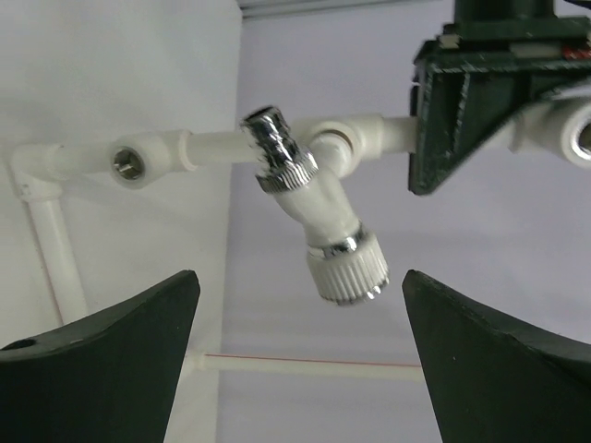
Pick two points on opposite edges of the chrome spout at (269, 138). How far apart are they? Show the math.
Real size ≈ 3.4 cm
Endpoints: (256, 110), (295, 189)
Apparent size = √((295 - 256)² + (189 - 110)²) = 88 px
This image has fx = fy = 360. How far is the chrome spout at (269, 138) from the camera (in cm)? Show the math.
Depth = focal length × real size / apparent size = 360 × 3.4 / 88 = 13.9 cm
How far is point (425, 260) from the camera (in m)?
0.742
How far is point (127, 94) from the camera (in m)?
0.473
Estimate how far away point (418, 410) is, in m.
0.111
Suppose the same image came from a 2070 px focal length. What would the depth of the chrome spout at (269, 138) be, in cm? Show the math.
Depth = focal length × real size / apparent size = 2070 × 3.4 / 88 = 80.0 cm
